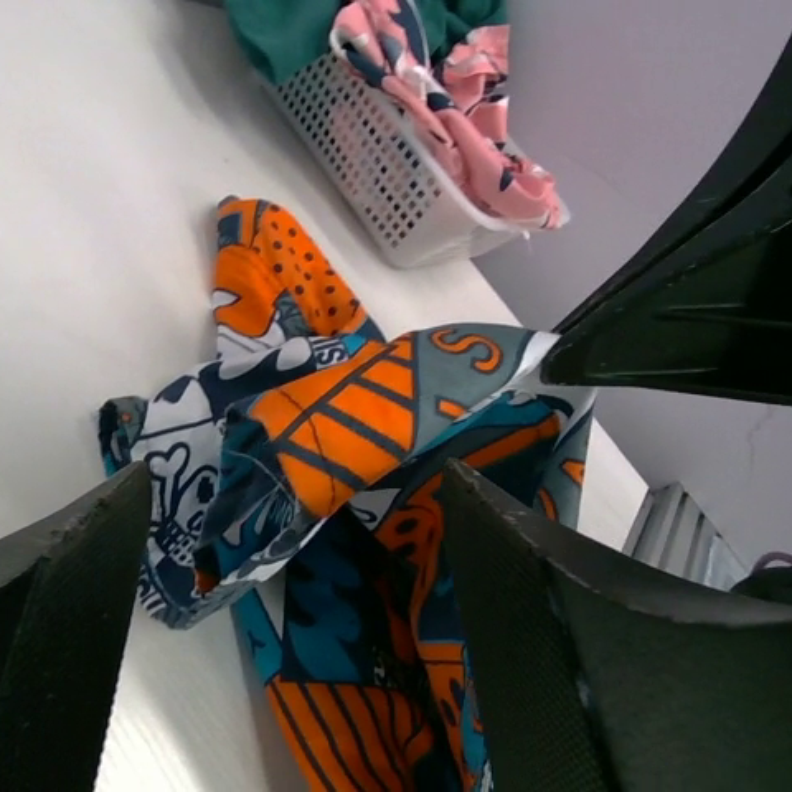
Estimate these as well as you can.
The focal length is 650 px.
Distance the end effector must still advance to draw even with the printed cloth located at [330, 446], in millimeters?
25 millimeters
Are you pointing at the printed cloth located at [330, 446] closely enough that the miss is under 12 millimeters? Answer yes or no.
no
